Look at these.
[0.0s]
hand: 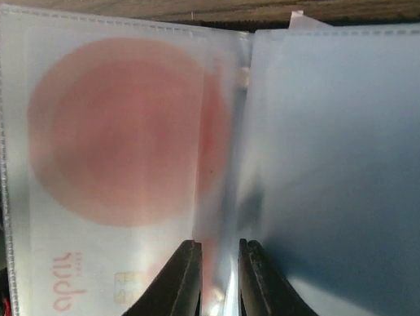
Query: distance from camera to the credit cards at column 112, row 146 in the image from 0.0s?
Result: 0.085 meters
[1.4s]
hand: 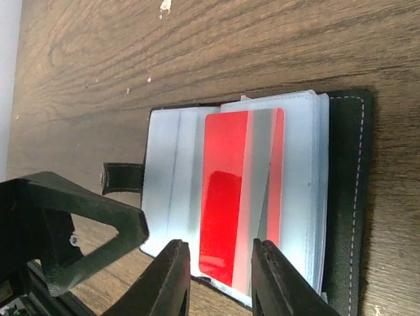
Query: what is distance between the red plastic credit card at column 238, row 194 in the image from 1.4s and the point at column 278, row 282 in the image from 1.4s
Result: 0.085 meters
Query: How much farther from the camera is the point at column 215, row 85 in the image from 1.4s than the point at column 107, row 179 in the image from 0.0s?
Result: 0.102 meters
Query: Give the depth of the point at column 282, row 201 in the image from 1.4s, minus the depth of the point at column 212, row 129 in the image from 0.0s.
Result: 0.046 meters
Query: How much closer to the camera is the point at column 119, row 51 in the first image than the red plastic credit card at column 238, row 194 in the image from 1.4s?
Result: 0.075 meters
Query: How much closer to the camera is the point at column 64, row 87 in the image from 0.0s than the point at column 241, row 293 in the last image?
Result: 0.073 meters
